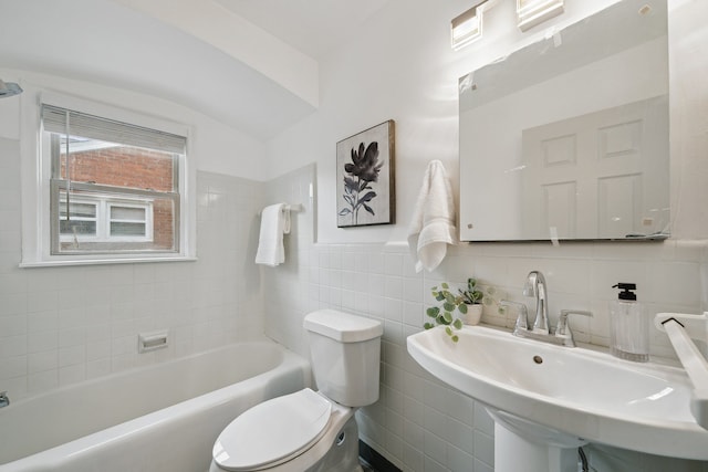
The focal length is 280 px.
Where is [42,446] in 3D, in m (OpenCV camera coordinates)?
(-1.60, 1.08, 1.44)

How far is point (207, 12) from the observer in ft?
4.65

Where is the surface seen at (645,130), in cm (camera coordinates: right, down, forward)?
(78, -28, 76)

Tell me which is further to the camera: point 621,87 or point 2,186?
point 2,186

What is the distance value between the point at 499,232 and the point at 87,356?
2355mm

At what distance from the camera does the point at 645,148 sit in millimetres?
757

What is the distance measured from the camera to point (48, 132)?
1.62 m

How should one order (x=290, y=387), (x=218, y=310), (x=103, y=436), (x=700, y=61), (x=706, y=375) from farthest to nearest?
1. (x=218, y=310)
2. (x=290, y=387)
3. (x=103, y=436)
4. (x=700, y=61)
5. (x=706, y=375)

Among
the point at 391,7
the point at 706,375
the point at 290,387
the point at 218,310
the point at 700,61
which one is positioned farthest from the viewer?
the point at 218,310

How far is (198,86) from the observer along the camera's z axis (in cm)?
180

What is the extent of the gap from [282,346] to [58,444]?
4.10 feet

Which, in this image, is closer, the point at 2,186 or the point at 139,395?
the point at 2,186

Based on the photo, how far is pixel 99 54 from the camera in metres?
1.49

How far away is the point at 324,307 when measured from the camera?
70.2 inches

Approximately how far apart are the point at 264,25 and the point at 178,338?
6.91ft

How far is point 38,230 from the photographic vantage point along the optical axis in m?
1.57

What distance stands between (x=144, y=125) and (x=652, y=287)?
268 cm

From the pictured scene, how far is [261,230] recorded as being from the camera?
218cm

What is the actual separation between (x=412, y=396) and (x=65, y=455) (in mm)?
1343

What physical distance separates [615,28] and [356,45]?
1.19 meters

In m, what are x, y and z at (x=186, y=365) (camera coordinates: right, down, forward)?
(-1.19, 0.92, 1.99)

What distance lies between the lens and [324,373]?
141cm

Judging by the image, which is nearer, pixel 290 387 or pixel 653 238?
pixel 653 238
